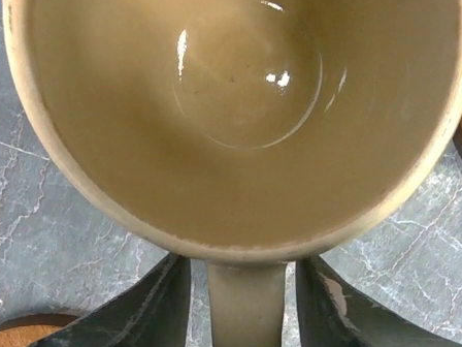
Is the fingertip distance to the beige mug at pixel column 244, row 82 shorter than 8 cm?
yes

